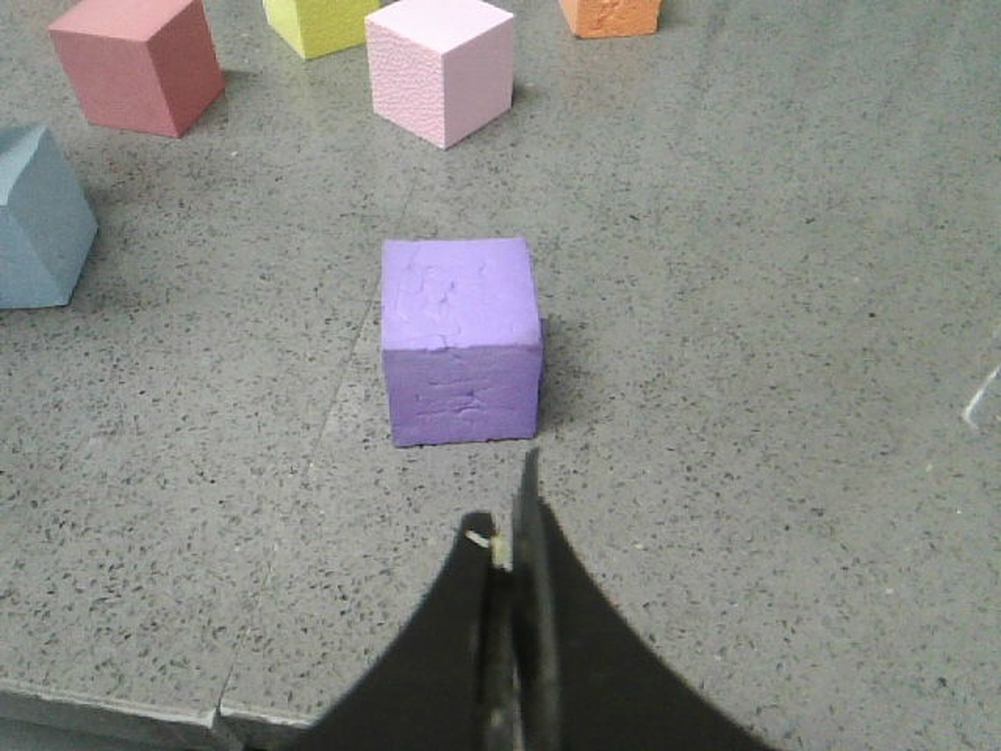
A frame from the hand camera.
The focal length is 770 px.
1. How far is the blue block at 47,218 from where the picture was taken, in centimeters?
Looks like 35.4 cm.
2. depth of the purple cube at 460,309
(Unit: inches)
It's roughly 11.2 in from the lens.
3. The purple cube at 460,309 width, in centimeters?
About 5.7 cm, judging by the image.
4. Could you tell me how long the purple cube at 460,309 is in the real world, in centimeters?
Looks like 8.0 cm.
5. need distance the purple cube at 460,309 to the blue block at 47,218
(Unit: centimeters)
The distance is about 20.8 cm.
